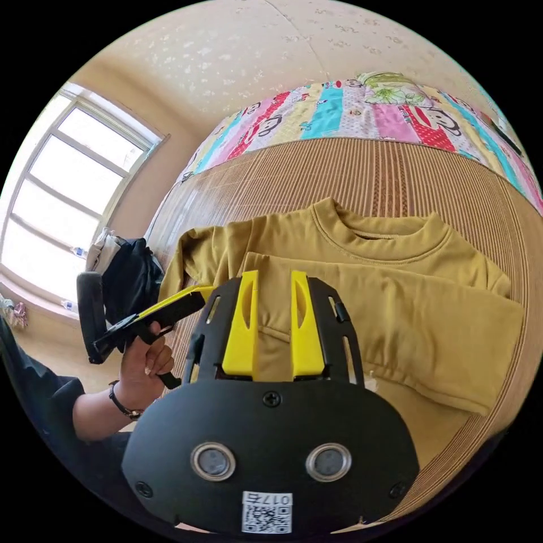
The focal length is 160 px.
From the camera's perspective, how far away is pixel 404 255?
0.161 meters

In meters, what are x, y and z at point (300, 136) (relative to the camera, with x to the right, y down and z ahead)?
(0.080, -0.403, 0.345)

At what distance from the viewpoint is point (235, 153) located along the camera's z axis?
49.6cm

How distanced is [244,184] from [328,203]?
0.263 m

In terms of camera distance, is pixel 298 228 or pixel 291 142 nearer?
pixel 298 228

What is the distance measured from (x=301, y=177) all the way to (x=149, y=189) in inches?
54.21

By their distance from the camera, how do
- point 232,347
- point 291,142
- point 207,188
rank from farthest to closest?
point 207,188 > point 291,142 > point 232,347

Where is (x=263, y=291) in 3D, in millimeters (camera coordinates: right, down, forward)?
(-14, 22, 239)

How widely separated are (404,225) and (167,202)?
1022 mm

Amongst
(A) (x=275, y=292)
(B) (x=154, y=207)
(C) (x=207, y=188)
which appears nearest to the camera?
(A) (x=275, y=292)

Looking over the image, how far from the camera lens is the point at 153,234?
0.690 meters

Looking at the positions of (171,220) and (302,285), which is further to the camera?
(171,220)

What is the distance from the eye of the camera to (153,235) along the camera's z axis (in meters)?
0.679

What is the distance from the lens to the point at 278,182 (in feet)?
1.041

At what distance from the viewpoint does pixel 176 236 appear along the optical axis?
1.631ft

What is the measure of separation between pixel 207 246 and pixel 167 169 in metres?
1.334

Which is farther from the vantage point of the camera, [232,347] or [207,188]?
[207,188]

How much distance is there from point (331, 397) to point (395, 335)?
6.16 inches

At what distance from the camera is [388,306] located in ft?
0.508

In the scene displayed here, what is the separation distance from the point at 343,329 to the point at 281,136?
1.842 ft

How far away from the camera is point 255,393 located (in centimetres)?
4.6

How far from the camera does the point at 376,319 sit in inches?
6.25

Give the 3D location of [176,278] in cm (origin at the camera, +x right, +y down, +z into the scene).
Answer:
(-25.3, 0.4, 37.3)
